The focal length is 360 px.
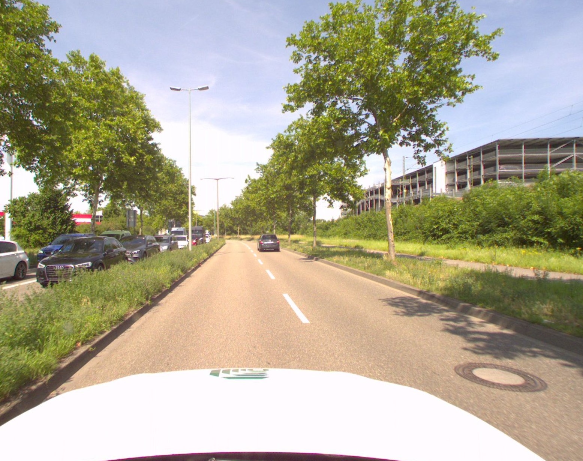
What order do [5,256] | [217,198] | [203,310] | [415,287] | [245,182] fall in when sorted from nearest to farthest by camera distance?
[203,310]
[415,287]
[5,256]
[245,182]
[217,198]

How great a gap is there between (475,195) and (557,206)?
12506 millimetres

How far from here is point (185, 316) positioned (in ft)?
22.0

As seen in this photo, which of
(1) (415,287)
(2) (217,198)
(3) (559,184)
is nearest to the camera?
(1) (415,287)

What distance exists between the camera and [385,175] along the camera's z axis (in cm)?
1565

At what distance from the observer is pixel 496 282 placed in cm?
1034

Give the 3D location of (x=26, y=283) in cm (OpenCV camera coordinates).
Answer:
(-887, 173, 1088)

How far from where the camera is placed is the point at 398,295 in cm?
932

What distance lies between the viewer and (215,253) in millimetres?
27944

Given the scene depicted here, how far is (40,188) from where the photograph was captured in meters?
25.8

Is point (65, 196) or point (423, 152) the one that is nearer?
point (423, 152)

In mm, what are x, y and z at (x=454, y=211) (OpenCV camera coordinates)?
(13061, -1536, 32732)

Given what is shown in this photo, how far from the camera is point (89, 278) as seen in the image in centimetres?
616

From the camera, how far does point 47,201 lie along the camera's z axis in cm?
3242

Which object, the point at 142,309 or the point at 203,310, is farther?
the point at 203,310

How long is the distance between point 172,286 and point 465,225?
2635 centimetres

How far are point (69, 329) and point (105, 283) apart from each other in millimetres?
2224

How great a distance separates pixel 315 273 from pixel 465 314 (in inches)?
281

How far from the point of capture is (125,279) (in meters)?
6.87

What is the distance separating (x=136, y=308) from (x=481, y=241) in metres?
25.1

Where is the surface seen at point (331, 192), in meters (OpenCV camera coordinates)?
(3.16, -3.19, 32.03)

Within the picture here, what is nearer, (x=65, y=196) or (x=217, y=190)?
(x=65, y=196)

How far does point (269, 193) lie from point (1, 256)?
35047mm
